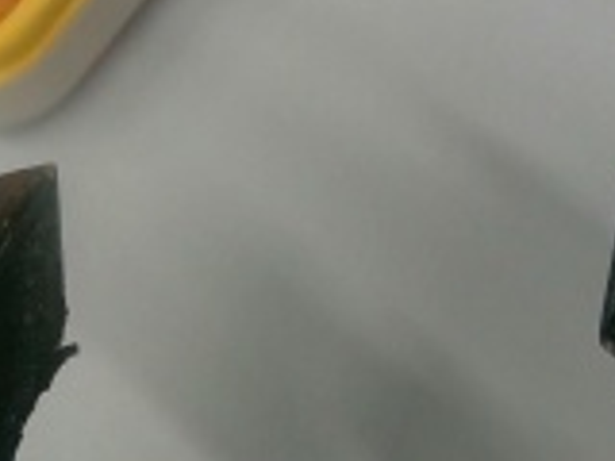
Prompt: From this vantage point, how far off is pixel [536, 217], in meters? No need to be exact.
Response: 0.19 meters

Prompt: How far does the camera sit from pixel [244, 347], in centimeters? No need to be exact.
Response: 18 centimeters

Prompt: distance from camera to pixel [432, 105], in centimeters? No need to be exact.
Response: 20 centimeters

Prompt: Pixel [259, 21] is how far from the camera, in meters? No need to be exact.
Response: 0.20 meters

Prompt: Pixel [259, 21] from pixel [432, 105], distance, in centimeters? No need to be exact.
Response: 5 centimeters

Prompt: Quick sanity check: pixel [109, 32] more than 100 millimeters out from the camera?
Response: Yes

